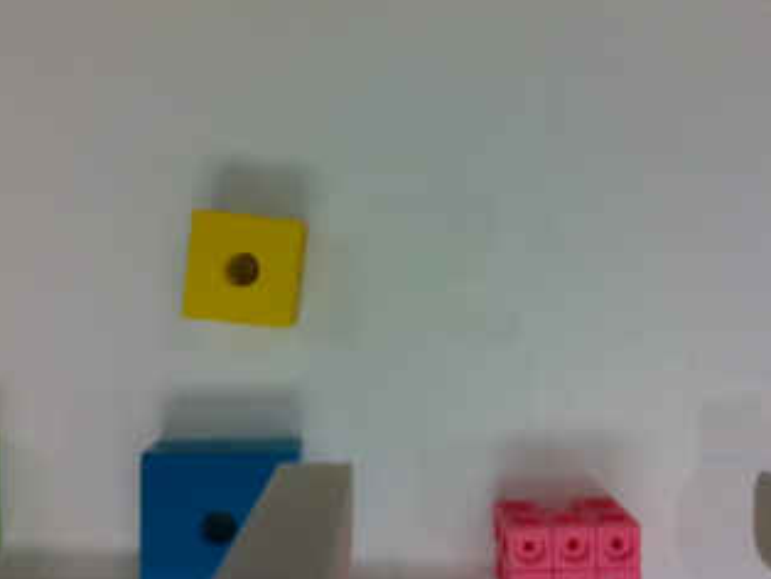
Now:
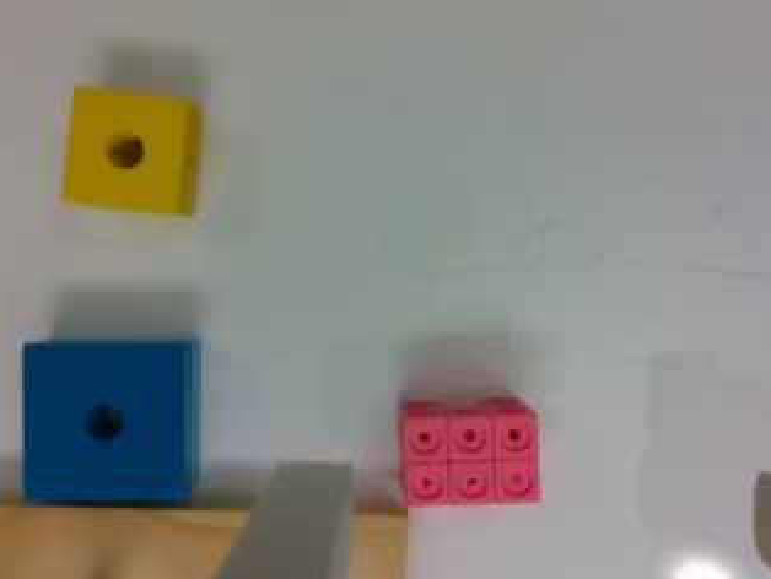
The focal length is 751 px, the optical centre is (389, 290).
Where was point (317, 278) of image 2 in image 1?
[415, 381]
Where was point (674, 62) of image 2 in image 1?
[759, 173]
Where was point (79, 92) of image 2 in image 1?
[198, 214]
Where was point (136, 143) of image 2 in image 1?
[249, 259]
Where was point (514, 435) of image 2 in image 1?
[617, 544]
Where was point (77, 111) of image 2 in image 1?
[196, 233]
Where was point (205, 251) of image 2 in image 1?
[308, 356]
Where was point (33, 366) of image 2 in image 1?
[150, 475]
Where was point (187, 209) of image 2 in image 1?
[295, 319]
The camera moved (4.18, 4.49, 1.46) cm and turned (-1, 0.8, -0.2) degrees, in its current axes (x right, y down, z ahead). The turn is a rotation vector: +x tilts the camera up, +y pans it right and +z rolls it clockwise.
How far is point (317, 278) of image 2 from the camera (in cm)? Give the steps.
Match in image 1: (415, 381)
Lens distortion: small
With the camera's turn undone = (415, 381) rotated by (1, -0.8, 0.2) degrees = (404, 368)
Shift in y = 368 - 278 = 90 px
Pixels from centre = 368 - 290 = 78 px
Depth = (focal length × move down - pixels from centre × move ahead) / shift = (751 × 4.49 - 78 × 1.46) / 90 = (3371.99 - 113.88) / 90 = 3258.11 / 90 = 36.2 cm
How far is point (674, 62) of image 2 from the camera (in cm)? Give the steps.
Match in image 1: (759, 173)
Lens distortion: small
With the camera's turn undone = (759, 173) rotated by (1, -0.8, 0.2) degrees = (748, 162)
Shift in y = 162 - 62 = 100 px
Pixels from centre = 162 - 290 = -128 px
Depth = (focal length × move down - pixels from centre × move ahead) / shift = (751 × 4.49 - (-128) × 1.46) / 100 = (3371.99 - (-186.88)) / 100 = 3558.87 / 100 = 35.6 cm
